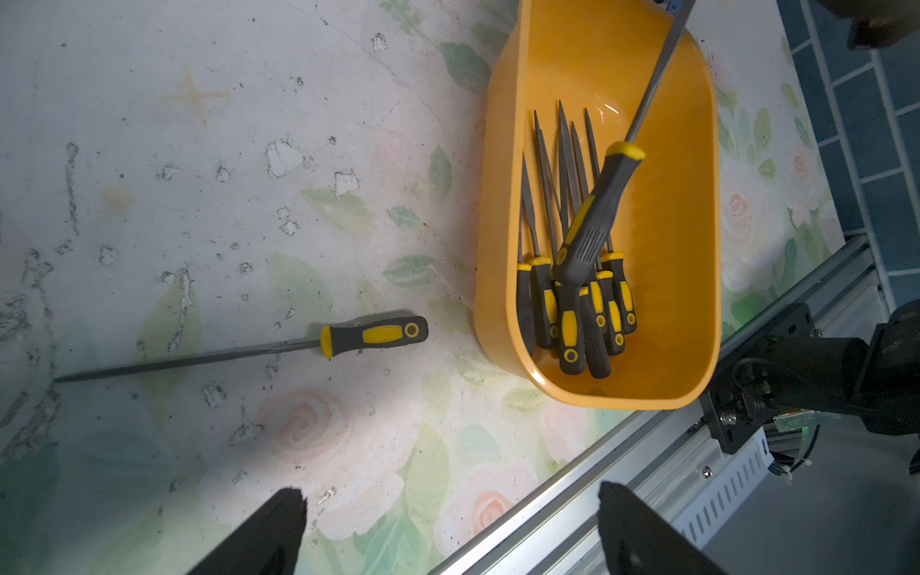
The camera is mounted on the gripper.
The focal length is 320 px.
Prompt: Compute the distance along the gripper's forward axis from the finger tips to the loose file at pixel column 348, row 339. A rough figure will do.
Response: Along the gripper's pointing direction, the loose file at pixel column 348, row 339 lies ahead of the fingertips by 9 cm.

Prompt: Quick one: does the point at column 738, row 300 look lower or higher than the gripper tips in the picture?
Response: The point at column 738, row 300 is higher in the picture.

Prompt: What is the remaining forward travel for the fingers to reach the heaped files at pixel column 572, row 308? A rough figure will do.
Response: In the pointing direction, the distance still to close between the jaws and the heaped files at pixel column 572, row 308 is 13 cm.

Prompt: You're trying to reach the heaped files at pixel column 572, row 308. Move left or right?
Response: Aligning the TCP with the heaped files at pixel column 572, row 308 requires a shift to the right.

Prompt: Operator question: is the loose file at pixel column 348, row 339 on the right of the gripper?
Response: No

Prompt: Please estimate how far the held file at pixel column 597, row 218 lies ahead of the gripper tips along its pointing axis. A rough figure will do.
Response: Counting only the direction the gripper points, the held file at pixel column 597, row 218 is ahead of the jaw tips by 12 cm.

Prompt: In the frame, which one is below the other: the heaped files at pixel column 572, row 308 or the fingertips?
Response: The fingertips appear below the heaped files at pixel column 572, row 308 in the frame.

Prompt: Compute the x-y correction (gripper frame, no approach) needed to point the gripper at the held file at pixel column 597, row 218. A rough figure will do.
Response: In the gripper's frame, pointing the fingers straight at the held file at pixel column 597, row 218 calls for a shift of 8 cm right and 4 cm up.

